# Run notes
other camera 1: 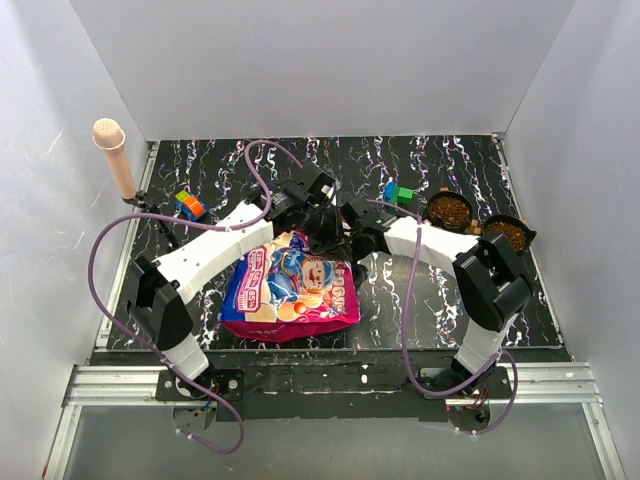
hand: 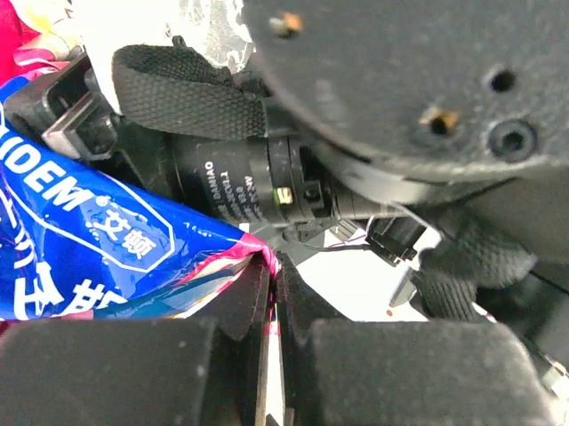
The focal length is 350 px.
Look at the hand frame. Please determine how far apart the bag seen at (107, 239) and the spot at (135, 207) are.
roughly 13 mm
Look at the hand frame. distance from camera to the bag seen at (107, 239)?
roughly 104 mm
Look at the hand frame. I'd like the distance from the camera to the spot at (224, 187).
roughly 117 mm
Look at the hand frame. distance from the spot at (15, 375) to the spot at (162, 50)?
roughly 108 mm
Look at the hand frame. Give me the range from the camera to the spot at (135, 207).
roughly 103 mm
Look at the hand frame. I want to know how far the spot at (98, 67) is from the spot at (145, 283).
roughly 66 mm
